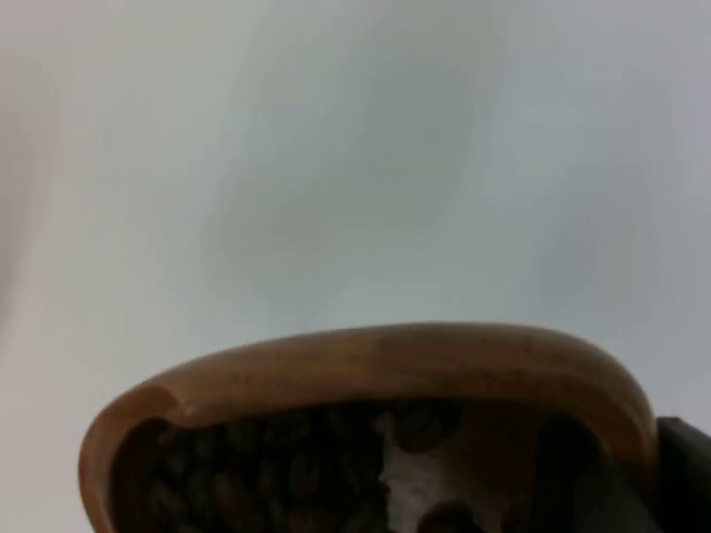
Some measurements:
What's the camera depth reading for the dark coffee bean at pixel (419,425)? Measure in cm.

11.9 cm

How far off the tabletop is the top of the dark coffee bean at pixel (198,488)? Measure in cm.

17.1 cm

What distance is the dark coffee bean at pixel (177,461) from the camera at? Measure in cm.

12.1 cm

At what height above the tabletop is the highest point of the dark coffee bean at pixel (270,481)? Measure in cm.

17.1 cm

